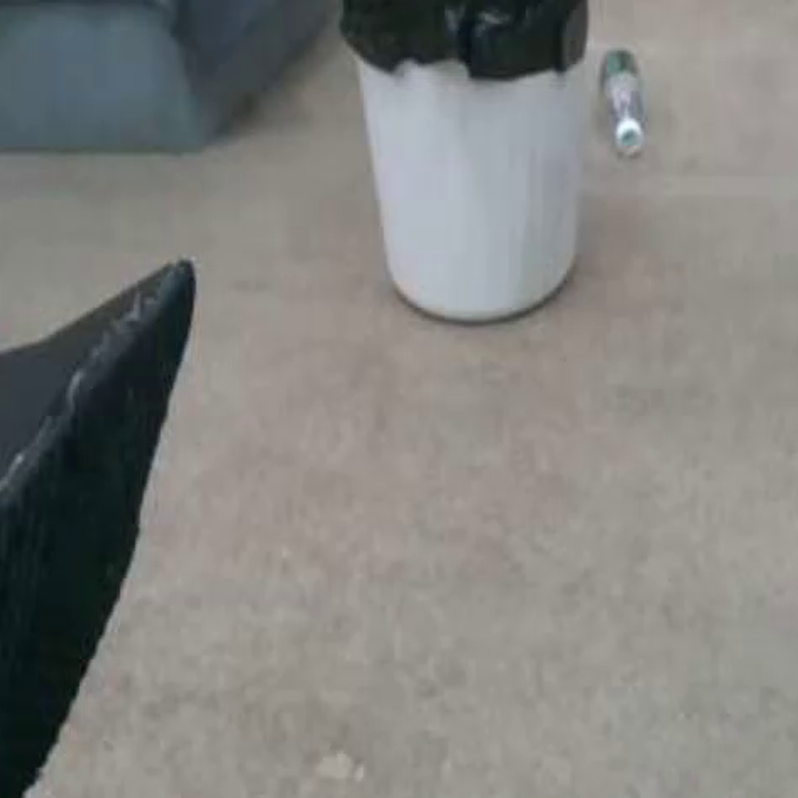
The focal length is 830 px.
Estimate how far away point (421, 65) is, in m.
0.70
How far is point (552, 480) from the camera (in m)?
0.63
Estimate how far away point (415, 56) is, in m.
0.69
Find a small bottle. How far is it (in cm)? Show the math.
Location: (623, 78)
Opposite edges: (617, 52), (632, 155)
Apparent span = √((632 - 617)² + (155 - 52)²) = 104 px
Physical span ≈ 13.3 cm
Depth = focal length · physical span / apparent span = 830 · 13.3 / 104 = 106.1 cm
